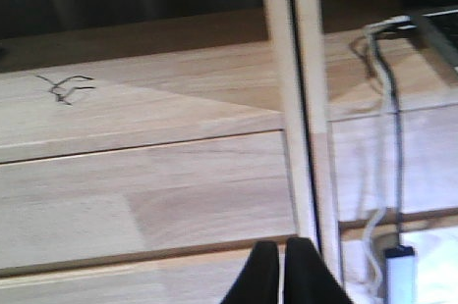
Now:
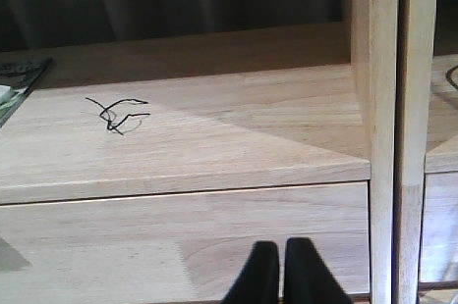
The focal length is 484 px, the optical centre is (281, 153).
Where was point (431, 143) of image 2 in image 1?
[332, 96]
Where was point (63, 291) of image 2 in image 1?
[24, 249]
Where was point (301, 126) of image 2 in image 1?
[227, 90]
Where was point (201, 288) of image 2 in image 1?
[151, 238]
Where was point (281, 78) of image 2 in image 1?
[213, 55]
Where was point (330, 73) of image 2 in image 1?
[256, 48]
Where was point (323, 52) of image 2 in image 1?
[252, 32]
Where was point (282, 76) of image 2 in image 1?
[214, 53]
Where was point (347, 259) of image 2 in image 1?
[275, 202]
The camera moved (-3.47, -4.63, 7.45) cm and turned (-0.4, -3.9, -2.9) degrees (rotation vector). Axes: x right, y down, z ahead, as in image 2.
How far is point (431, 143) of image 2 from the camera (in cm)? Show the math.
In image 1: (332, 96)
Lens distortion: small
Without the rotation = (332, 96) rotated by (0.4, 3.9, 2.9) degrees = (369, 96)
Parallax in x = 369 − 431 = -62 px
Pixels from centre = 369 − 281 = 88 px
Depth = (focal length × move right − pixels from centre × move ahead) ÷ parallax = (484 × (-3.47) − 88 × 7.45) ÷ (-62) = (-1679.48 − 655.6) ÷ (-62) = -2335.08 ÷ (-62) = 37.7 cm
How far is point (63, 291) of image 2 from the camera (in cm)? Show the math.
In image 1: (24, 249)
Lens distortion: small
Without the rotation = (24, 249) rotated by (0.4, 3.9, 2.9) degrees = (61, 231)
Parallax in y = 231 − 291 = -60 px
Pixels from centre = 231 − 153 = 78 px
Depth = (focal length × move down − pixels from centre × move ahead) ÷ parallax = (484 × (-4.63) − 78 × 7.45) ÷ (-60) = (-2240.92 − 581.1) ÷ (-60) = -2822.02 ÷ (-60) = 47.0 cm
